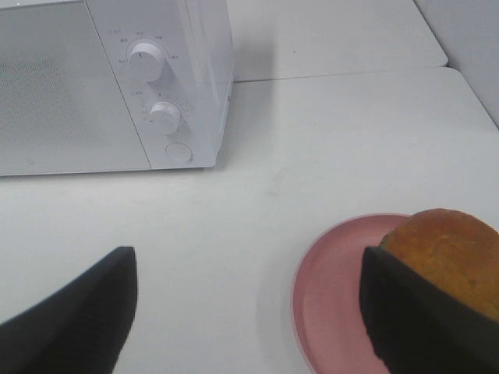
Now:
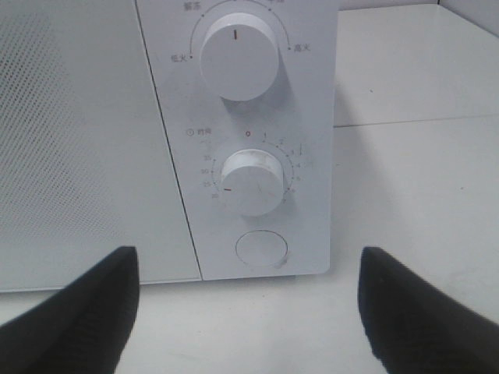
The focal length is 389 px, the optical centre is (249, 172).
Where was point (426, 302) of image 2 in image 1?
on the gripper
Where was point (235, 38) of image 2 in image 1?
[140, 57]
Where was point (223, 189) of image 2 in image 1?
[149, 121]
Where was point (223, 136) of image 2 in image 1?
[148, 96]
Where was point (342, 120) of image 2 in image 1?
[266, 75]
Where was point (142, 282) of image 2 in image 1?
[120, 170]
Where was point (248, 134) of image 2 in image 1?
[160, 95]
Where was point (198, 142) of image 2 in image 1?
[137, 98]
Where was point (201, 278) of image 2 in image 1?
[151, 168]
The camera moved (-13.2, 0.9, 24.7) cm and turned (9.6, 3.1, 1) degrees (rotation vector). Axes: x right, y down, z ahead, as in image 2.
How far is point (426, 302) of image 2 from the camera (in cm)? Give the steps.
Same point in image 1: it moves with the camera, so can't triangulate
Depth by eye: about 8.6 cm
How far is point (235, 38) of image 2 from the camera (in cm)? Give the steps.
Same point in image 1: (140, 57)
Lens distortion: small
With the camera's turn undone = (140, 57) rotated by (-9.6, -3.1, -1) degrees = (120, 126)
Disparity in x = 120 - 235 = -115 px
Pixels from centre = 120 - 249 = -129 px
Depth = (focal length * move right - pixels from centre * move ahead) / disparity = (389 * (-13.2) - (-129) * 24.7) / (-115) = (-5134.8 - (-3186.3)) / (-115) = -1948.5 / (-115) = 16.9 cm
